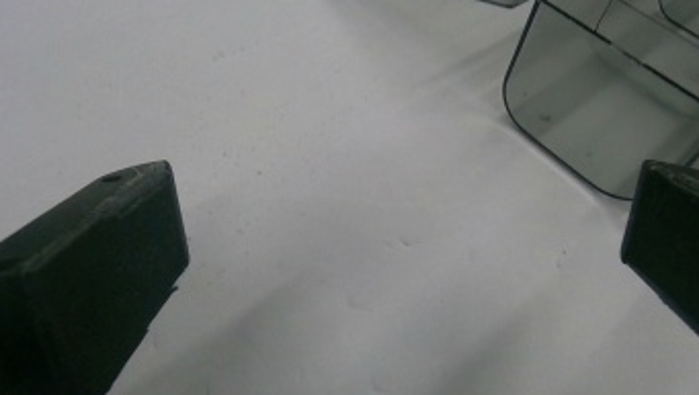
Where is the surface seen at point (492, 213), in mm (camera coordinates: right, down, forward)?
(45, 5, 137)

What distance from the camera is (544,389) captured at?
109 millimetres

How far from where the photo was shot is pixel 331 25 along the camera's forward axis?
18.2 cm

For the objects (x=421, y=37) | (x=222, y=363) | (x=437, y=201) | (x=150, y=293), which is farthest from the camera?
(x=421, y=37)

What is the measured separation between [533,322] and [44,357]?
4.32 inches

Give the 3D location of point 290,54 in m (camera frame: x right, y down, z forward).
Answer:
(-0.022, -0.054, 0.171)

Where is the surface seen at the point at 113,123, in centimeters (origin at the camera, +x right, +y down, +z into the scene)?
(-7.4, -2.3, 14.7)

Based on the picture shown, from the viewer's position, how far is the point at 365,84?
0.164 m

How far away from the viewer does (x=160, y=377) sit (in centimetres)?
10.7

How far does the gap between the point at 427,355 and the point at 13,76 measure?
0.523ft

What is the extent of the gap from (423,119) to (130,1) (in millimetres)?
125

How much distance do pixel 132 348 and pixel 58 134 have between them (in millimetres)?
108

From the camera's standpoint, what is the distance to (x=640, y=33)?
0.197m

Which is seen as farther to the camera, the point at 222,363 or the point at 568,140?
the point at 568,140

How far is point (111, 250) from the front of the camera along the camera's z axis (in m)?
0.060

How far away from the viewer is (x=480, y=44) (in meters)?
0.183

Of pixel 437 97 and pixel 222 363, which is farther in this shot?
pixel 437 97

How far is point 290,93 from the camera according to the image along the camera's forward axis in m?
0.159

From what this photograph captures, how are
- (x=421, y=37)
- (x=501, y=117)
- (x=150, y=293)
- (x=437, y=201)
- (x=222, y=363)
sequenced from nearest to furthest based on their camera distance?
1. (x=150, y=293)
2. (x=222, y=363)
3. (x=437, y=201)
4. (x=501, y=117)
5. (x=421, y=37)

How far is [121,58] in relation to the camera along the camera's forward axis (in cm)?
16.4

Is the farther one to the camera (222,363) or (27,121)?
(27,121)

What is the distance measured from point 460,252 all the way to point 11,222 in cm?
12.4

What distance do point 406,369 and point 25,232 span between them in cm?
8.6
